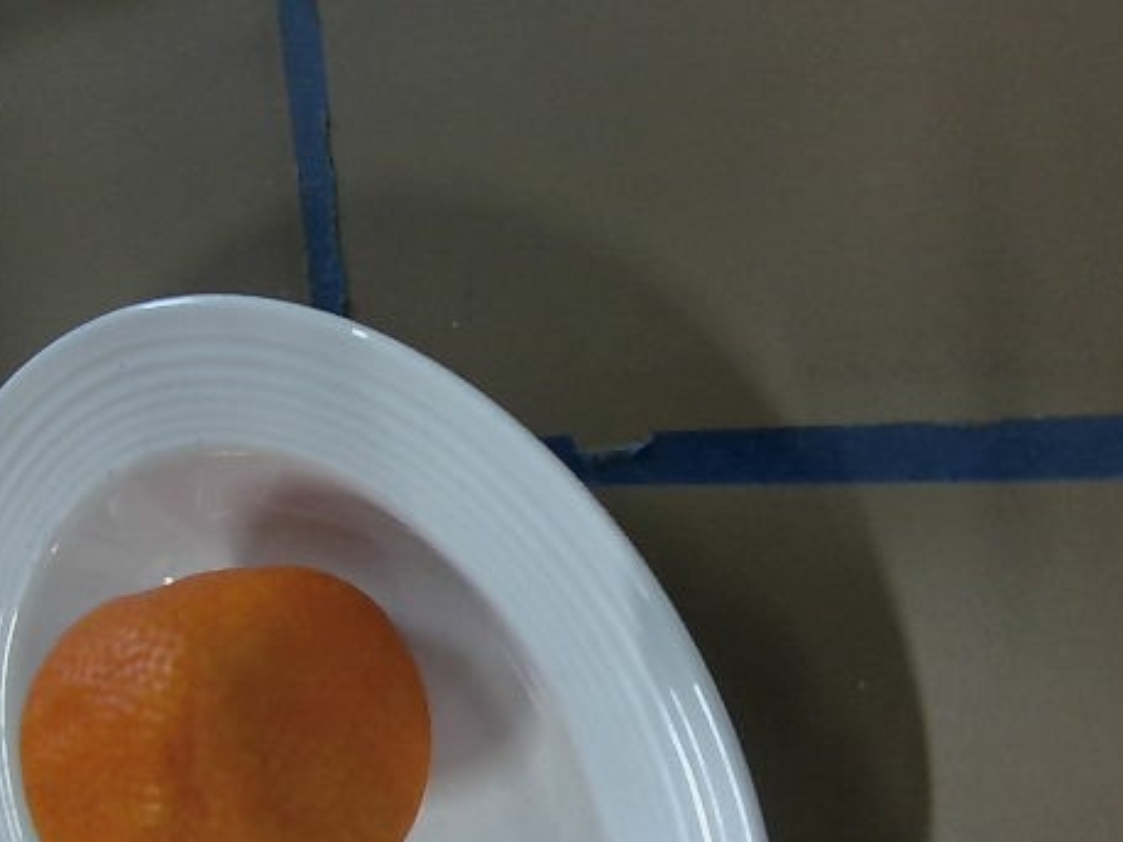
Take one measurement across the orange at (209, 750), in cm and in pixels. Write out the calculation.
True size ≈ 7.6 cm
Edges: (20, 750), (429, 750)
Size in the image = 429 - 20 = 409 px
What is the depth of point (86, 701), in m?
0.20
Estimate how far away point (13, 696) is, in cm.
27.9
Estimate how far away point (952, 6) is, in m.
0.17
